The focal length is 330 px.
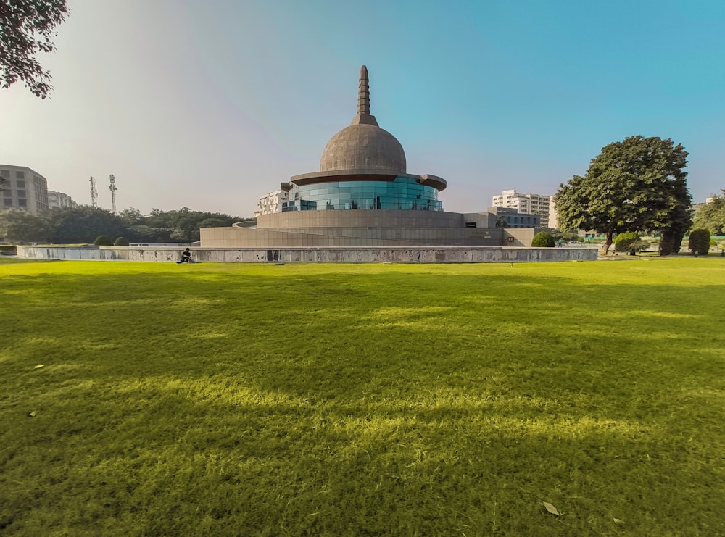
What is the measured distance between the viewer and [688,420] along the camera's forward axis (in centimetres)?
282

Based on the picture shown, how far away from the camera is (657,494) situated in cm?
203

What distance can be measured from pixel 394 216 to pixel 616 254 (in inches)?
808

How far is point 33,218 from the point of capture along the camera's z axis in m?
54.2

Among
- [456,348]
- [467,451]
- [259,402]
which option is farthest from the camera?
[456,348]

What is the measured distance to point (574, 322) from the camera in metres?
5.87

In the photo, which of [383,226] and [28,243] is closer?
[383,226]

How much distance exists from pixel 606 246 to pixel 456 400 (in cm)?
3605

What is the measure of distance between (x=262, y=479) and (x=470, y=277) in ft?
35.1

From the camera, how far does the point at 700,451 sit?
2.43m

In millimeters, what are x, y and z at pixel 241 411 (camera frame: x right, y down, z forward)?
(-1069, 1257, 2930)

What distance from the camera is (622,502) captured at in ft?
6.52

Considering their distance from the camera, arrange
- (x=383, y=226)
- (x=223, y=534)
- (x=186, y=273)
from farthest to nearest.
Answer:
(x=383, y=226)
(x=186, y=273)
(x=223, y=534)

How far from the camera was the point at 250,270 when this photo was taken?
556 inches

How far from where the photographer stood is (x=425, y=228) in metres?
26.7

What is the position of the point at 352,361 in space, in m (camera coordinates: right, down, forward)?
(-0.12, 1.12, 3.98)

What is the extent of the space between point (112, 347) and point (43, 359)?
68cm

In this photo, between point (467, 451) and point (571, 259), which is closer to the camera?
point (467, 451)

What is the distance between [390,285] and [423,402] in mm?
6831

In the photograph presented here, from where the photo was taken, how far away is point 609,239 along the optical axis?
102 feet

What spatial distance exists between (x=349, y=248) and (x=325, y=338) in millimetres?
13364

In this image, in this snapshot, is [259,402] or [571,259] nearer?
[259,402]

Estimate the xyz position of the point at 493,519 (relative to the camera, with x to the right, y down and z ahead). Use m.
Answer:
(0.73, 1.40, 1.85)
